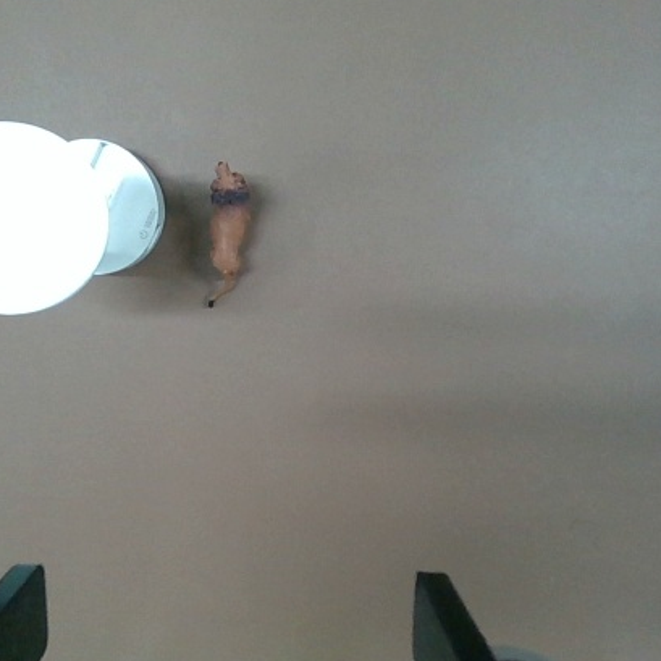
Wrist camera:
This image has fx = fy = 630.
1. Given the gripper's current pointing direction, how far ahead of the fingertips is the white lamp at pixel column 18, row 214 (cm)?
around 21.9 centimetres
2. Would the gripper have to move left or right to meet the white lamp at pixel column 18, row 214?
left
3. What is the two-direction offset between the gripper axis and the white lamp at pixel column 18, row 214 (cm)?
13.9 centimetres to the left, 13.7 centimetres up
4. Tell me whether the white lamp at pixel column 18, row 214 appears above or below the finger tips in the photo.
above
